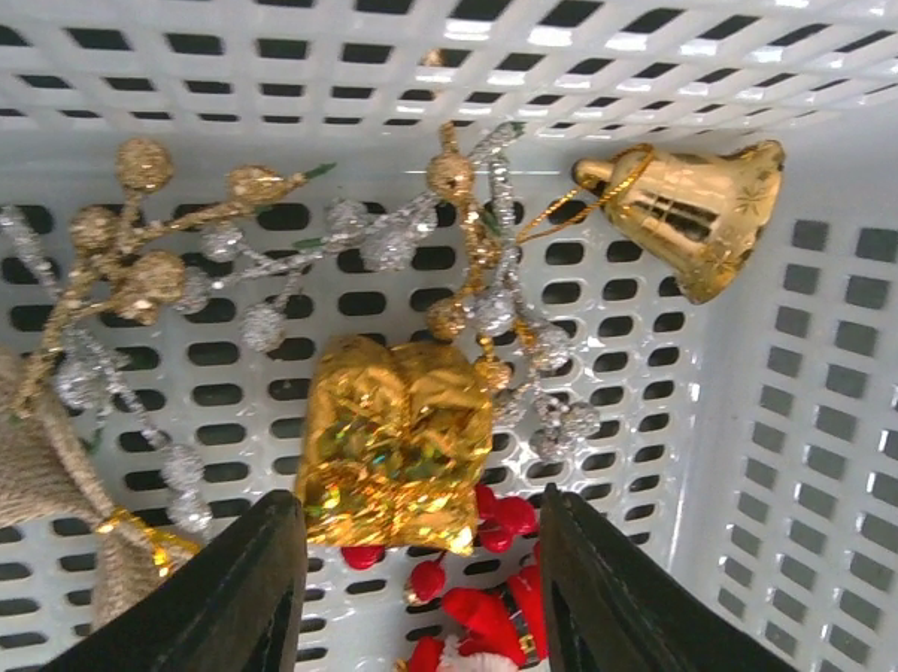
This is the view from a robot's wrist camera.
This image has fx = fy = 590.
Operator: Check the distance from my fingertips to the burlap sack. (Unit: centimeters)
Robot: 7.7
Operator: Per the end effector's camera, does it need to go up or down to point at the gold bell?
Robot: up
Operator: Say whether the arm needs to shift left or right to align with the gold bell.
Robot: right
Operator: Operator question: how far should I jog the arm left/right and up/down to center on the gold foil gift ornament seen at [399, 417]? (Unit: centimeters) Count left and up as positive.
Robot: +0.5, +0.9
Operator: Looking down the gripper's axis, how far ahead of the tips is the gold foil gift ornament seen at [399, 417]? (Unit: centimeters)
Robot: 1.6
Operator: Moving forward 3 cm along where it's aimed, does the hand stay short of the gold bell? Answer yes or no.
Robot: Yes
